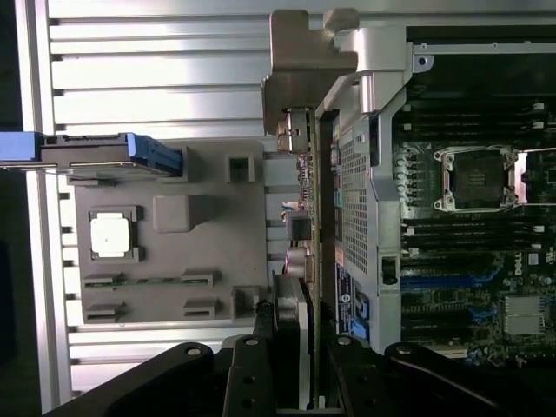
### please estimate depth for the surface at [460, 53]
Close to 235 millimetres.

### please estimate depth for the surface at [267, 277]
Close to 404 millimetres.

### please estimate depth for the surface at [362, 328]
Close to 270 millimetres.

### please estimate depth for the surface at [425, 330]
Close to 395 millimetres.

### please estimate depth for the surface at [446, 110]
Close to 382 millimetres.

